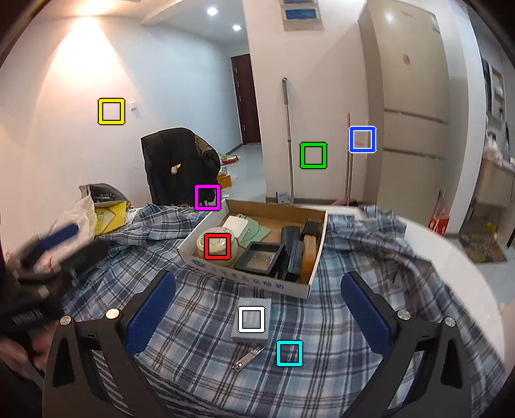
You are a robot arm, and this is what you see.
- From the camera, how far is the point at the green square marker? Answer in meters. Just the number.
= 1.62
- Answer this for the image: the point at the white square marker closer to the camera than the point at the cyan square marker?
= no
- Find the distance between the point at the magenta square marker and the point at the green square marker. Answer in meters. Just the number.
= 1.01
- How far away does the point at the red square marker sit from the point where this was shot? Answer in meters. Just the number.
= 0.33
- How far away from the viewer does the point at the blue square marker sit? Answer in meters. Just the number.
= 1.40
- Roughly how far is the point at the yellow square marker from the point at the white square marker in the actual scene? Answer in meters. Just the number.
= 2.10
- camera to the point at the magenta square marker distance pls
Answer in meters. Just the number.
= 1.72
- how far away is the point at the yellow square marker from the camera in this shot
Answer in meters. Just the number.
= 1.32
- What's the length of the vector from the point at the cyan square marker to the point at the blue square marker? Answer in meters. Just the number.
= 1.67
